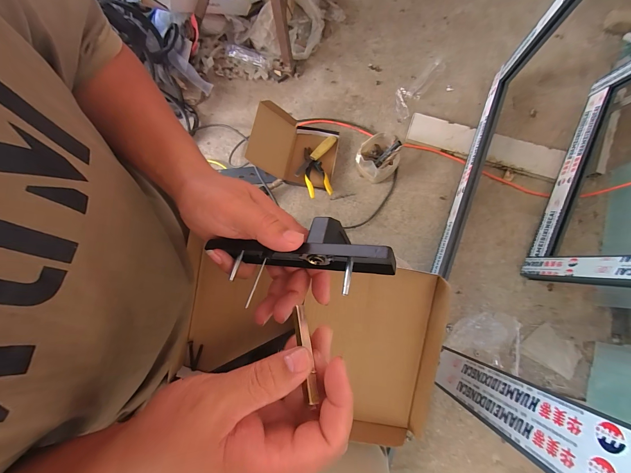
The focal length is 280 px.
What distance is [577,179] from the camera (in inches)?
32.61

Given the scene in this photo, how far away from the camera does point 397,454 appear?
765 millimetres

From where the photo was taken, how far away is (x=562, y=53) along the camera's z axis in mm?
1005

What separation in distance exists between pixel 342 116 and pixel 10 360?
3.193ft

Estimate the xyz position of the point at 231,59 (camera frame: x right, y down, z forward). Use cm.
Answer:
(-29.9, -63.0, 101.3)

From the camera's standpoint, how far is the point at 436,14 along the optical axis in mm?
1048

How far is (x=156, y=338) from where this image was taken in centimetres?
31.0

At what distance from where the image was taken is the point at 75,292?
0.723 feet

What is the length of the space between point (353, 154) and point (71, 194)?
2.721 ft

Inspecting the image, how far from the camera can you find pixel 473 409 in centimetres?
42.3

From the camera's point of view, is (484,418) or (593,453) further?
(484,418)

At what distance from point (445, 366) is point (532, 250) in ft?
1.748

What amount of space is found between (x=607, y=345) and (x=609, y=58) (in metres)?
0.980

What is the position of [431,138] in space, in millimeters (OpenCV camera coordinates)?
(380, -321, 926)

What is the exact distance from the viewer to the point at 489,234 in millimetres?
875

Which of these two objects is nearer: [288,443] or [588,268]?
[288,443]

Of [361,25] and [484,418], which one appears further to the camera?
[361,25]

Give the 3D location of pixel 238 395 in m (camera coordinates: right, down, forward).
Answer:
(-0.047, 0.096, 0.173)

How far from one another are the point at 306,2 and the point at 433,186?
768mm

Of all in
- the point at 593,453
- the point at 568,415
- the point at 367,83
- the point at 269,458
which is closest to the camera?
the point at 269,458

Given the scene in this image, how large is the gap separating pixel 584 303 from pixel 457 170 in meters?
0.528

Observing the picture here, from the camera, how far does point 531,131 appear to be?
942 mm

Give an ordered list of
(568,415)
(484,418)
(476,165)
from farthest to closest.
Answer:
(476,165) → (484,418) → (568,415)
